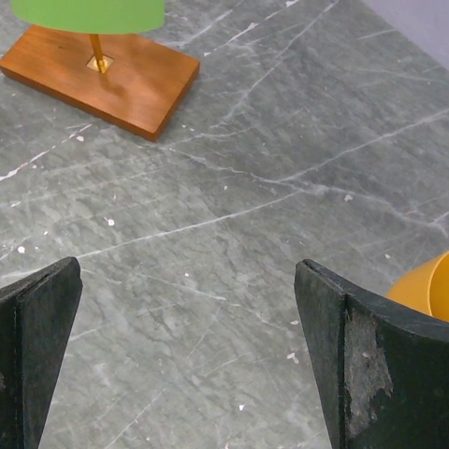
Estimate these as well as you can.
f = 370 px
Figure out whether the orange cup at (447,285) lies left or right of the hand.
My answer: right.
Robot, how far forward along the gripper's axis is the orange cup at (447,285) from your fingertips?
Approx. 0.050 m.
